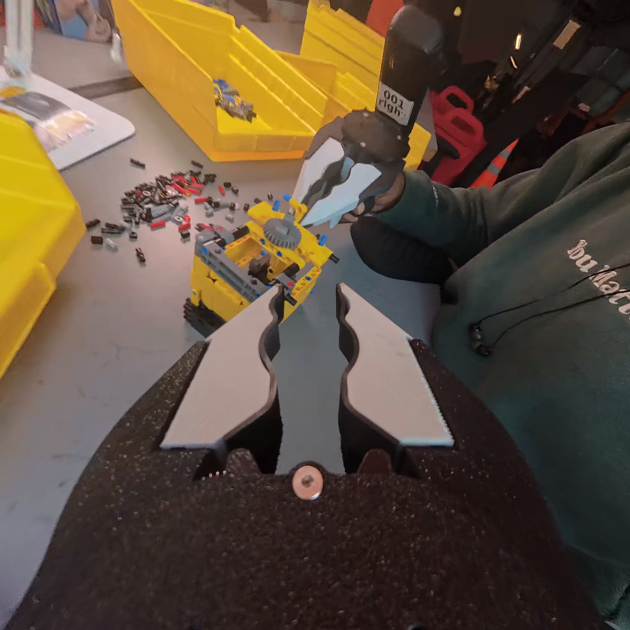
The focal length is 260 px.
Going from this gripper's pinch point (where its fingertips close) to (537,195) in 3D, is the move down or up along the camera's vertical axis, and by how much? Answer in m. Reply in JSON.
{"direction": "up", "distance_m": 0.142}

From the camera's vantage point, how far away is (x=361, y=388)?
7.7 centimetres

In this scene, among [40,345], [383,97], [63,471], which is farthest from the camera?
[383,97]

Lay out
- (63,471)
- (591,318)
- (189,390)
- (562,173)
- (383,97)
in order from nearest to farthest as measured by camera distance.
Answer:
(189,390), (63,471), (591,318), (383,97), (562,173)

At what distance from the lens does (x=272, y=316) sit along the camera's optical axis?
0.107 meters

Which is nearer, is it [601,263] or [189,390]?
[189,390]

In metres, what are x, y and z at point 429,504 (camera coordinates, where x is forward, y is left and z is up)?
(0.049, -0.021, -0.035)

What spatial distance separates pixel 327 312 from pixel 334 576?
0.898 ft

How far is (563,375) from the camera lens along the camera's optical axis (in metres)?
0.212

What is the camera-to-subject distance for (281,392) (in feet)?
0.780

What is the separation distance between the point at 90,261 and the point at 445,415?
30.3 cm

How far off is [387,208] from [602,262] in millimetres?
227

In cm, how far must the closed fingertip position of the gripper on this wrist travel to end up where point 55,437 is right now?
18.8

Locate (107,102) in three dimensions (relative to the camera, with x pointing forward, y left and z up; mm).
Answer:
(381, 299, 306)

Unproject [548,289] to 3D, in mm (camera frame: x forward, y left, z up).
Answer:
(253, -224, 24)

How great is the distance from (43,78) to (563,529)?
0.751 metres

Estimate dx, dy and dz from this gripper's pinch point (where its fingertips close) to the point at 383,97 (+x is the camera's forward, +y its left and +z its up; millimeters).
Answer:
(109, -68, 201)

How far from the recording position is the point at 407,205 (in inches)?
14.70

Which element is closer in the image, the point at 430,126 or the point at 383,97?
the point at 383,97

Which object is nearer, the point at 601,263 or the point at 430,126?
the point at 601,263

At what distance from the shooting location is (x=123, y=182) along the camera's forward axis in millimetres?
307

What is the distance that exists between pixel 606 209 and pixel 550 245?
0.047 m

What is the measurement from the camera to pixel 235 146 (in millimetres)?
376

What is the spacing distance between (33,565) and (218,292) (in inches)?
6.89

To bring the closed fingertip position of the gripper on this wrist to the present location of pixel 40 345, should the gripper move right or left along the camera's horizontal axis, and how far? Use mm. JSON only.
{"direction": "left", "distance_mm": 199}

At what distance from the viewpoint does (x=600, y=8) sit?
3582 mm

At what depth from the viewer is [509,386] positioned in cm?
24.4
